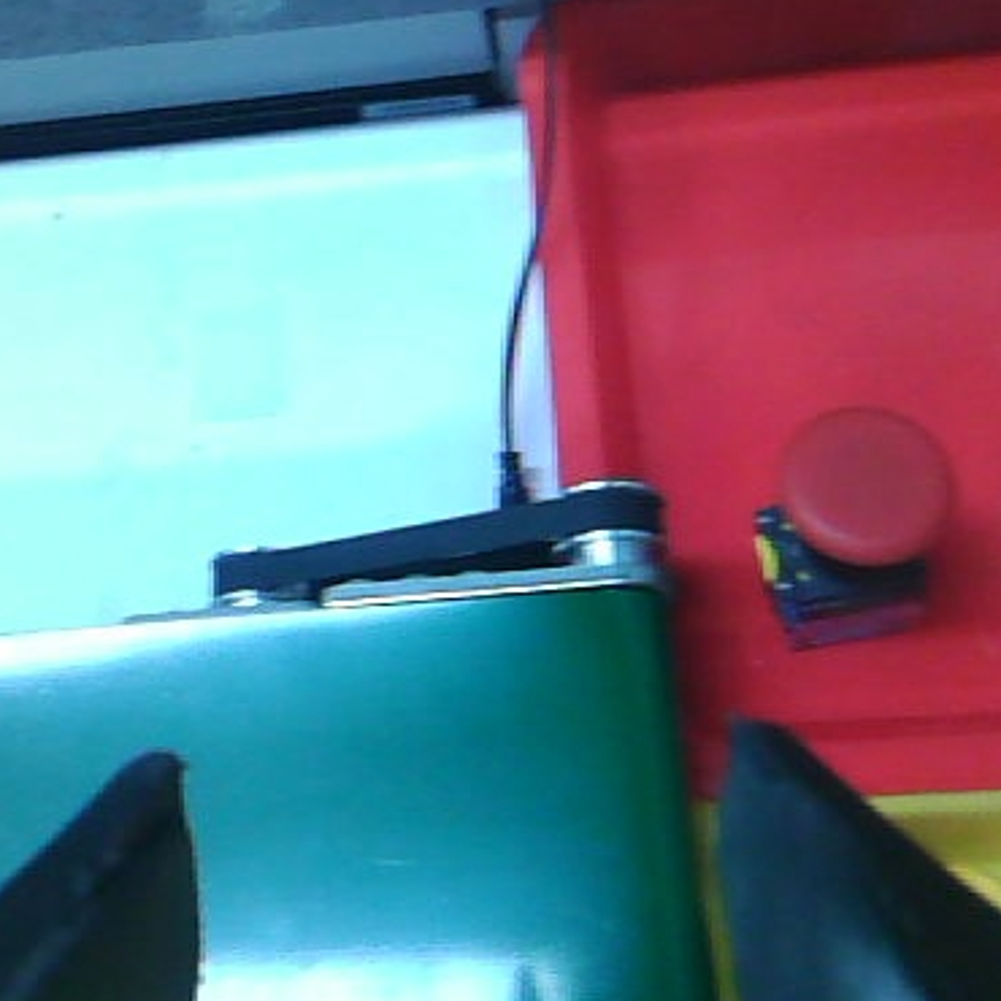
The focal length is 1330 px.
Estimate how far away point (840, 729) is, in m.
0.343
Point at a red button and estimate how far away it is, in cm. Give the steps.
Pixel: (867, 482)
Edges: (783, 486), (950, 486)
Apparent span = 950 − 783 = 167 px
Real span ≈ 3.6 cm
Depth = focal length × real span ÷ apparent span = 1330 × 3.6 ÷ 167 = 28.7 cm
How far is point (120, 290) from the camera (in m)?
0.443
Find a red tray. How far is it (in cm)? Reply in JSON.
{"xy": [807, 223], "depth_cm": 41.5}
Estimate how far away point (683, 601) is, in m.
0.370
